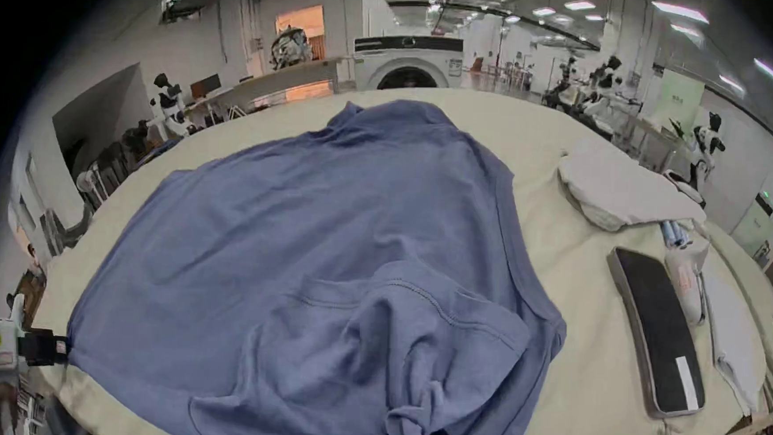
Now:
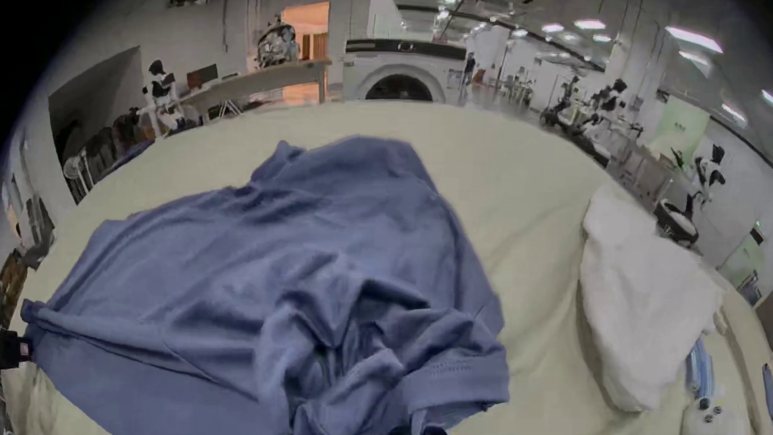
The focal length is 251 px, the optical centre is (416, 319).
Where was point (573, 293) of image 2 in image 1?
[555, 175]
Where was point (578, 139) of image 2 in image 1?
[580, 117]
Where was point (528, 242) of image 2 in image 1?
[522, 154]
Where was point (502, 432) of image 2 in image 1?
[519, 221]
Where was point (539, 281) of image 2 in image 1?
[531, 169]
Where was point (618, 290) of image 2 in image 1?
[584, 169]
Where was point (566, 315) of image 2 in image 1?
[551, 183]
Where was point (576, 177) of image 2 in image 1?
[563, 130]
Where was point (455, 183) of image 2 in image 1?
[469, 128]
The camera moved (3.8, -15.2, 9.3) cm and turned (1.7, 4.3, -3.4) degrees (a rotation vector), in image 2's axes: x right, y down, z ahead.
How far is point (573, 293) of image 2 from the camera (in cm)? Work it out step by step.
Match in image 1: (555, 175)
Lens distortion: too large to triangulate
Depth ≈ 19.6 cm
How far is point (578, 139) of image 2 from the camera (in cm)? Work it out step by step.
Match in image 1: (580, 117)
Lens distortion: too large to triangulate
Depth ≈ 255.1 cm
